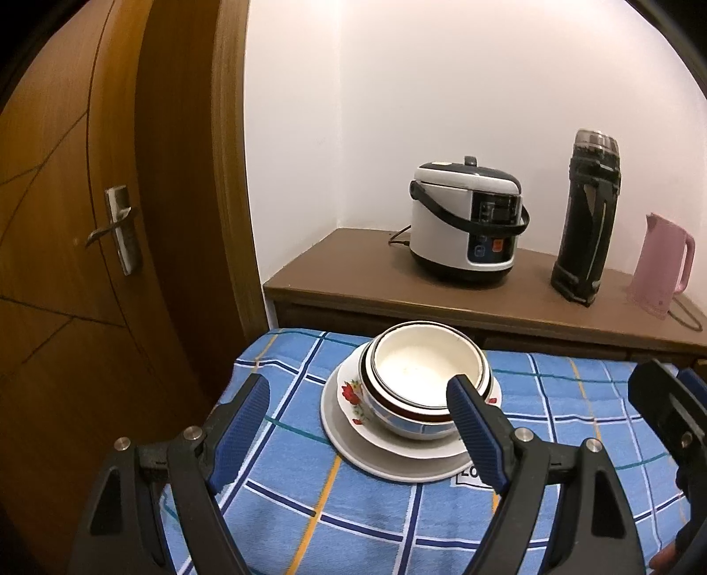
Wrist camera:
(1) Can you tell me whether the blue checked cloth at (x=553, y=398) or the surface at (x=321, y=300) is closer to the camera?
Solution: The blue checked cloth at (x=553, y=398)
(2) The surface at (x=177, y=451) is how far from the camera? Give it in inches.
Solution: Approximately 2.3 inches
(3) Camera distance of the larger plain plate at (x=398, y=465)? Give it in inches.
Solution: Approximately 8.5 inches
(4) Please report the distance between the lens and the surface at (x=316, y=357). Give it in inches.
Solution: Approximately 14.1 inches
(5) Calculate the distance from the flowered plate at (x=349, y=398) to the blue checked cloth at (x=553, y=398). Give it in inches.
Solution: Approximately 10.5 inches
